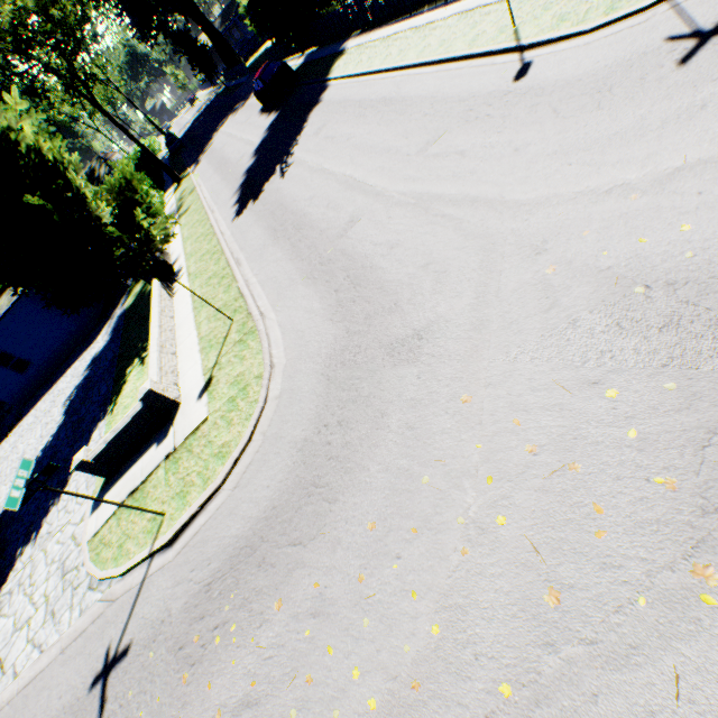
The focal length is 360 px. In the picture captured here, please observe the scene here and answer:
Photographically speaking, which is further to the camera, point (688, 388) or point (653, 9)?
point (653, 9)

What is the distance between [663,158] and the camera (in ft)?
15.4

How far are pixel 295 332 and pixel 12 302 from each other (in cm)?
2023

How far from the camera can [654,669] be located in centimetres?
263

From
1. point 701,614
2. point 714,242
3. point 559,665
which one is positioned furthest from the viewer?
point 714,242

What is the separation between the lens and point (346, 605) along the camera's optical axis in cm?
418

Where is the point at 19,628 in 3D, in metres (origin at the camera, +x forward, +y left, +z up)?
(8.23, 7.78, -6.18)

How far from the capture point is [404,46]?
1323 centimetres

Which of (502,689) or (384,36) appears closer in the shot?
(502,689)

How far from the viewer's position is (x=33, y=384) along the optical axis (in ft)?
70.1

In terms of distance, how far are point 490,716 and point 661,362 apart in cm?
356

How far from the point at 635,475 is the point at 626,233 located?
3.01m

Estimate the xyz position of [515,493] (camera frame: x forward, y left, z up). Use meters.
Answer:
(3.74, -1.63, -1.40)

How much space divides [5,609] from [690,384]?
14.8 metres

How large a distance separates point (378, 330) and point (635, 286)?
357cm

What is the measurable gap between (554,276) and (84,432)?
1501 centimetres

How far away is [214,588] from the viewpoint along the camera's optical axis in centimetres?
550

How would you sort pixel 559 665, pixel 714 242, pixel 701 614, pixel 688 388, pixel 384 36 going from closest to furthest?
1. pixel 701 614
2. pixel 559 665
3. pixel 688 388
4. pixel 714 242
5. pixel 384 36

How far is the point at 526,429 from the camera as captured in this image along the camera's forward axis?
400 cm

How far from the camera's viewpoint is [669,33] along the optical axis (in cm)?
580

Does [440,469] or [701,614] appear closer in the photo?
[701,614]

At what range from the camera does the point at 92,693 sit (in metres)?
5.86

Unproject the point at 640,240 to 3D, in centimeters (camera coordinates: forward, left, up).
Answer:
(431, -338, 142)
